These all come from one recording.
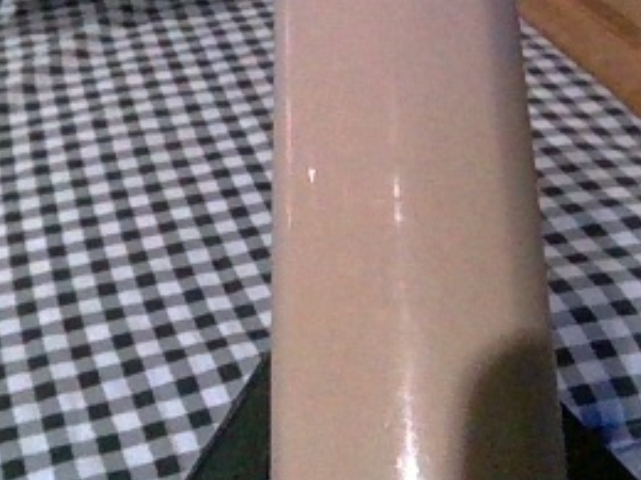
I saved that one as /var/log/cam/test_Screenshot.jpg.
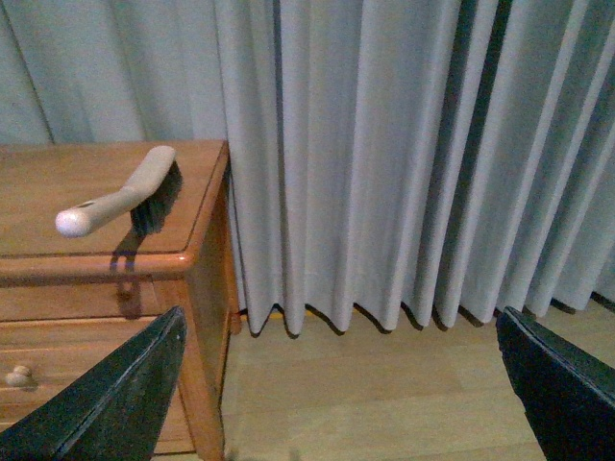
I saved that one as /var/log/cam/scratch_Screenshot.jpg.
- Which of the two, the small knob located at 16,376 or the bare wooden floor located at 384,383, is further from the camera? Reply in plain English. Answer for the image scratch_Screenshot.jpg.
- That would be the bare wooden floor.
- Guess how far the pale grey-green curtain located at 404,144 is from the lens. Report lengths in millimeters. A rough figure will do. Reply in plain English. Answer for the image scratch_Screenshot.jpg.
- Close to 741 mm.
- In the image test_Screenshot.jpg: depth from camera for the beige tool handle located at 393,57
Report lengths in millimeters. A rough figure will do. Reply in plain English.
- Roughly 82 mm.
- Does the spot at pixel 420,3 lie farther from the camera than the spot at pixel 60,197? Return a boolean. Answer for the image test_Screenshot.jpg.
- False
